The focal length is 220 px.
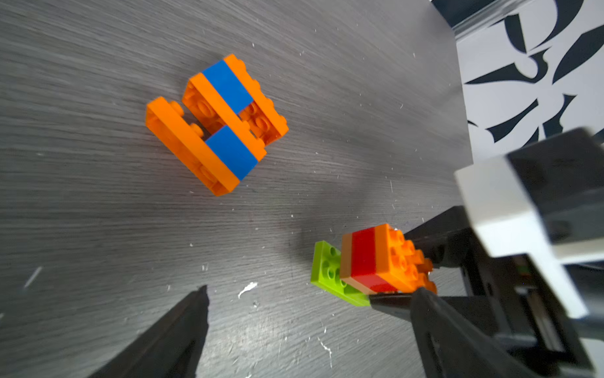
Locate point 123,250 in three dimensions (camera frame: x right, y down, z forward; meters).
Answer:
(-0.105, 0.034, 0.132)

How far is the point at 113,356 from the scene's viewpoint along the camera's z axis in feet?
0.412

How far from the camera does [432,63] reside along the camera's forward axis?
18.61 inches

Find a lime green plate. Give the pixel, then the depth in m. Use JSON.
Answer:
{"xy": [326, 266], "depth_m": 0.165}

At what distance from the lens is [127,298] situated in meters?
0.131

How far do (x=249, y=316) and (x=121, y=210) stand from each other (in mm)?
111

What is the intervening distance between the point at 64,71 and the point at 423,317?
21.7 cm

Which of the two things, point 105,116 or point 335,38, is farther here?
point 335,38

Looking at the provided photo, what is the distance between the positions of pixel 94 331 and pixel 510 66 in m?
0.888

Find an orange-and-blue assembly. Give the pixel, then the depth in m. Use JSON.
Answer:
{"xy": [218, 126], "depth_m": 0.155}

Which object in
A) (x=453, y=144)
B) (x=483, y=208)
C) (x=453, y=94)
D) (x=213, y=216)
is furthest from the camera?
(x=453, y=94)

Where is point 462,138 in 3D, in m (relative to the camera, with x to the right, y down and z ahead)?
(0.395, -0.117, 0.533)

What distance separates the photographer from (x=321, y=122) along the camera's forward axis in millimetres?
244

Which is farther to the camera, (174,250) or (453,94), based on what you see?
(453,94)

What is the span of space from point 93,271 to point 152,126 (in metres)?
0.084

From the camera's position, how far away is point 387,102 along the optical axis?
0.334 m

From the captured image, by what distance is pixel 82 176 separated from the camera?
0.125 metres

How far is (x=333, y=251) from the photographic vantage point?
0.175 metres

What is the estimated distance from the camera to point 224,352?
0.520 ft
